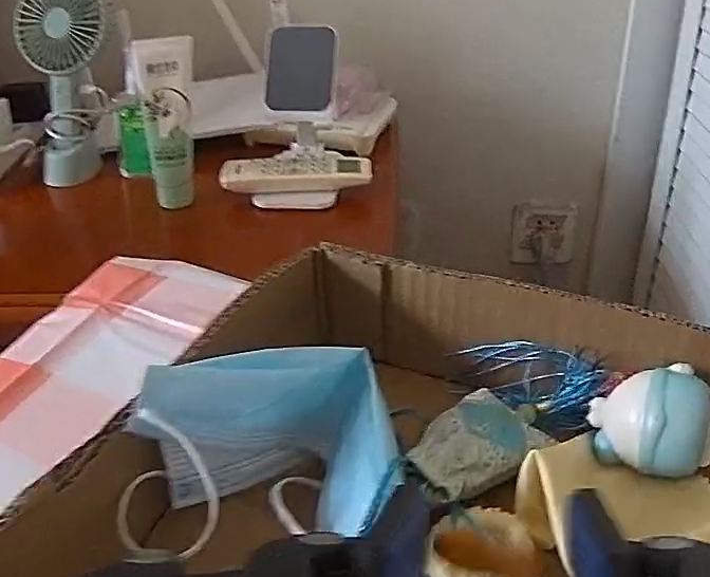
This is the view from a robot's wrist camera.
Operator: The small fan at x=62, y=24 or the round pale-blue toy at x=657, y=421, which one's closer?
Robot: The round pale-blue toy.
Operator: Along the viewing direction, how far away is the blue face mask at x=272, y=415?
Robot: 0.298 meters.
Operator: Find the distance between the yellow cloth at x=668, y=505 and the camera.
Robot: 0.299 meters.
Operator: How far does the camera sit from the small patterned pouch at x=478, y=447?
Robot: 0.306 meters.
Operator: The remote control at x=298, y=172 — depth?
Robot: 0.702 meters.
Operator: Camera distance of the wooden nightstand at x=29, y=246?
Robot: 0.664 meters.
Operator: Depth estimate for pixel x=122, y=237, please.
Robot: 0.670 meters.
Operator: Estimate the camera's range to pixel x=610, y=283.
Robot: 1.042 meters.
